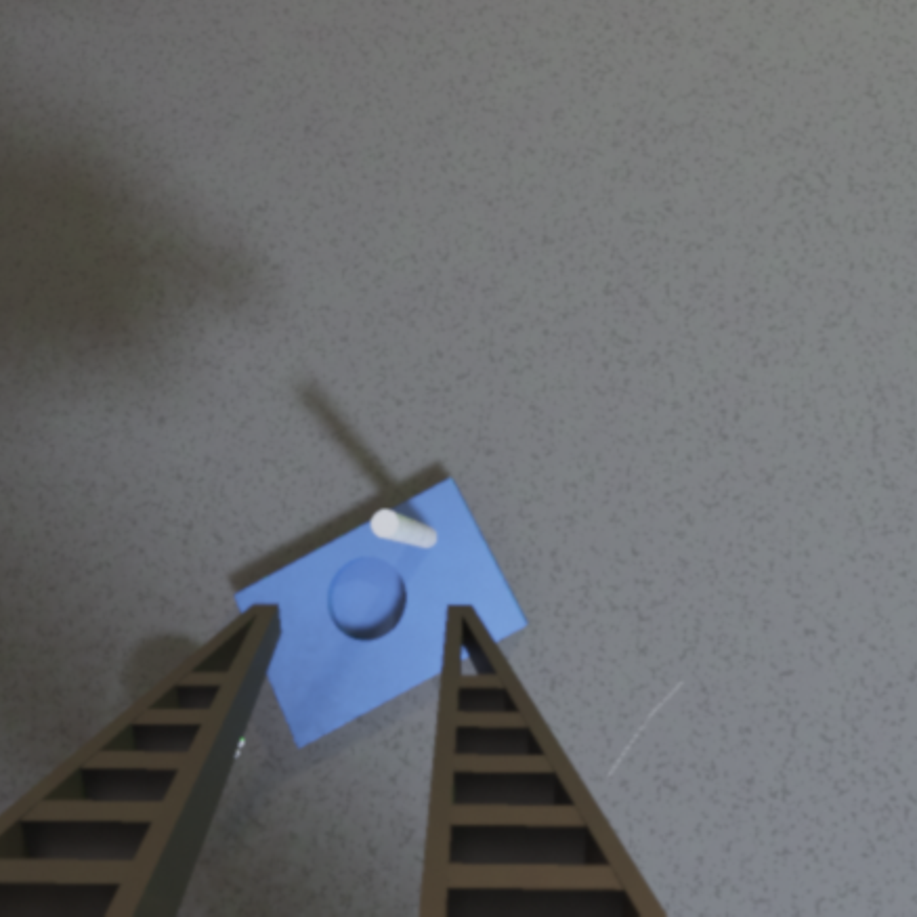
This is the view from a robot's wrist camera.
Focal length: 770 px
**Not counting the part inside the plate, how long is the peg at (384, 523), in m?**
0.057 m

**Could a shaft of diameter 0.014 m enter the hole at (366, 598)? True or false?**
True

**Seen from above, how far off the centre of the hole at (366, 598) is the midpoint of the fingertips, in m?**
0.032 m

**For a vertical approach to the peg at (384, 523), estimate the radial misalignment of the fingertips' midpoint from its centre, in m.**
0.024 m

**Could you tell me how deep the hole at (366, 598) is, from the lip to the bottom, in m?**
0.006 m

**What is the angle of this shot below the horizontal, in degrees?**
78°

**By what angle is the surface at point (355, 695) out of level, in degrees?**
0°

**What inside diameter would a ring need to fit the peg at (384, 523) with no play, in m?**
0.007 m

